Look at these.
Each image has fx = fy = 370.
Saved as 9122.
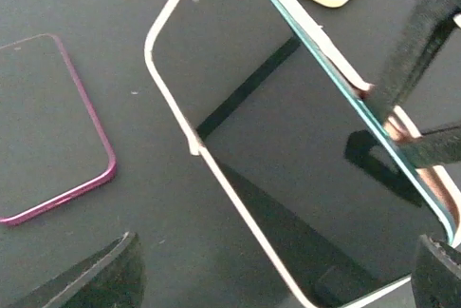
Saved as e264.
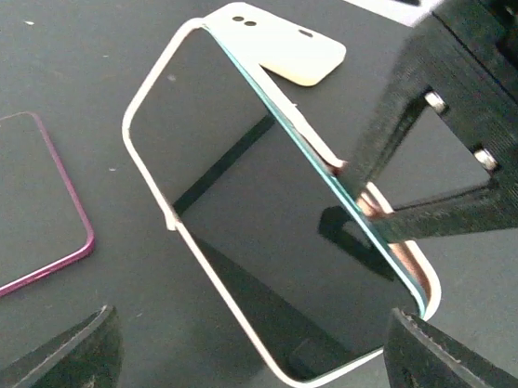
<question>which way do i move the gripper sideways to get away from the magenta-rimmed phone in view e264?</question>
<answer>right</answer>
